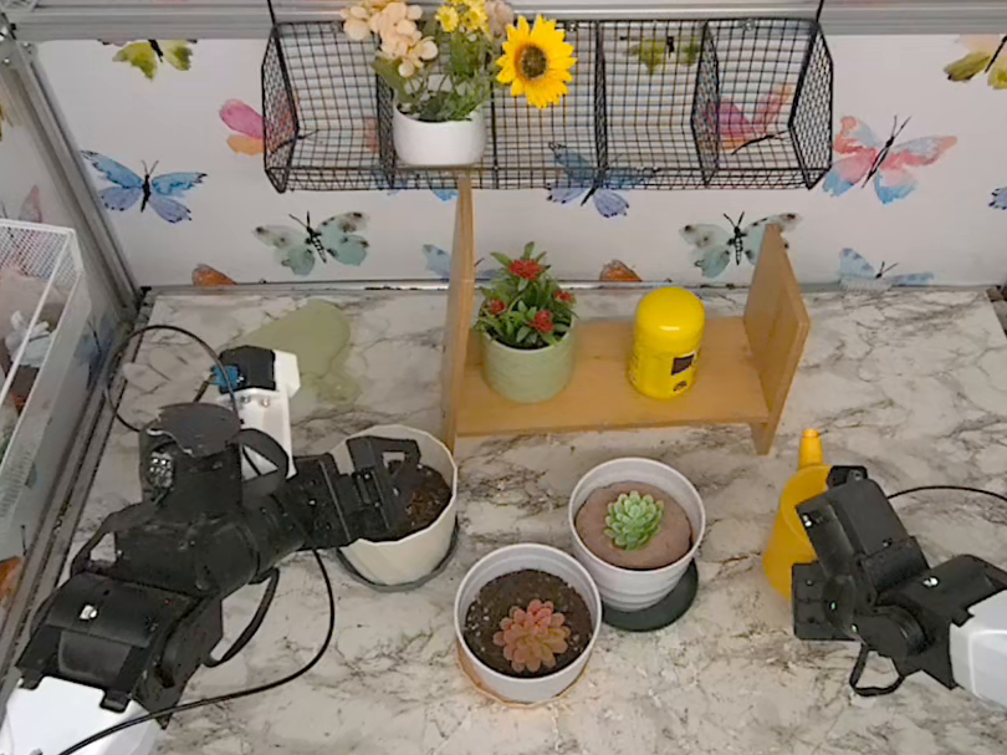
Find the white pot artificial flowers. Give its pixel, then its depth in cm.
(446, 61), 88.5 cm
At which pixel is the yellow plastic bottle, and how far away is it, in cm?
(669, 322), 95.9 cm
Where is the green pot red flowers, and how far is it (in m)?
(526, 319), 0.938 m
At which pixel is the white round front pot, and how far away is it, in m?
(528, 613), 0.834 m
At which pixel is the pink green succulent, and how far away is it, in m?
(530, 636), 0.824 m
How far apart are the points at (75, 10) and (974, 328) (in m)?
1.102
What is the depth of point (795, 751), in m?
0.865
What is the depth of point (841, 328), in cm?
120.5
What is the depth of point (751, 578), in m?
0.973
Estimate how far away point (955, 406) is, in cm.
111.8
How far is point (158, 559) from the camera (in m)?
0.531
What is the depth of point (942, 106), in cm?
104.4
